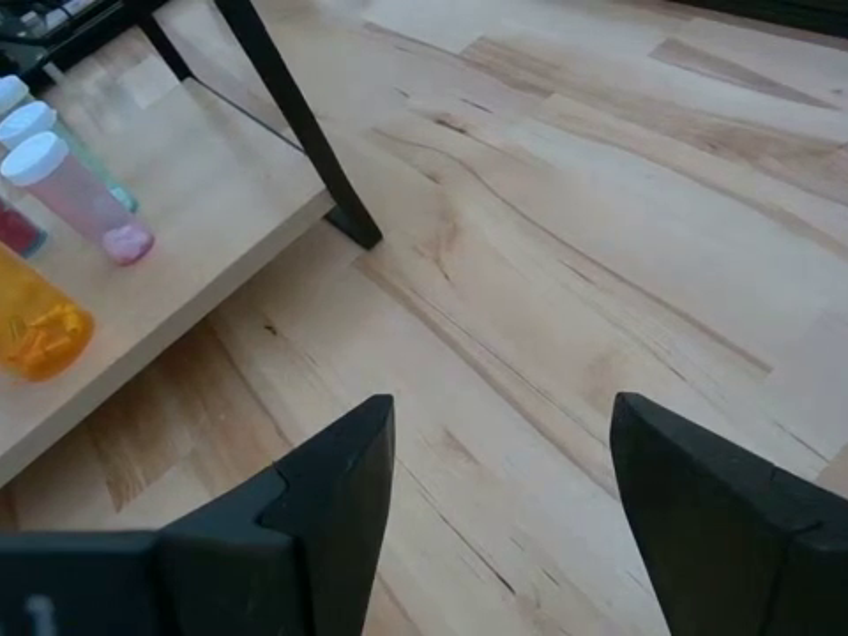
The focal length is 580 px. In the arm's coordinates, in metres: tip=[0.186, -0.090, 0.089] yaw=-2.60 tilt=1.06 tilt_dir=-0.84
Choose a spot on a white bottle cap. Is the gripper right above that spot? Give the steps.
White bottle cap: pixel (30, 161)
Spot straight below the gripper: (582, 563)
Offset right in the image ≈ -0.187 m
Offset up in the image ≈ 0.144 m
Image right, in the arm's axes = (cos(yaw), sin(yaw)) = (cos(-2.60), sin(-2.60)) = (-0.857, -0.516)
Image up, in the arm's axes = (-sin(yaw), cos(yaw)) = (0.516, -0.857)
Move = offset right × image right + offset up × image up = -0.187 × (-0.857, -0.516) + 0.144 × (0.516, -0.857) = (0.235, -0.027) m
New position = tip + move = (0.186, -0.090) + (0.235, -0.027) = (0.421, -0.117) m
Distance to move = √(0.235² + (-0.027)²) = 0.237 m
Lined up (within 0.02 m)? 0.237 ≥ 0.02, so no
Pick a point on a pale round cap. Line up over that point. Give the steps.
Pale round cap: pixel (30, 121)
Spot straight below the gripper: (582, 563)
Offset right in the image ≈ -0.204 m
Offset up in the image ≈ 0.177 m
Image right, in the arm's axes = (cos(yaw), sin(yaw)) = (cos(-2.60), sin(-2.60)) = (-0.857, -0.516)
Image up, in the arm's axes = (-sin(yaw), cos(yaw)) = (0.516, -0.857)
Move = offset right × image right + offset up × image up = -0.204 × (-0.857, -0.516) + 0.177 × (0.516, -0.857) = (0.266, -0.046) m
New position = tip + move = (0.186, -0.090) + (0.266, -0.046) = (0.452, -0.136) m
Distance to move = √(0.266² + (-0.046)²) = 0.270 m
Lined up before moving (within 0.02 m)? 0.270 ≥ 0.02, so no
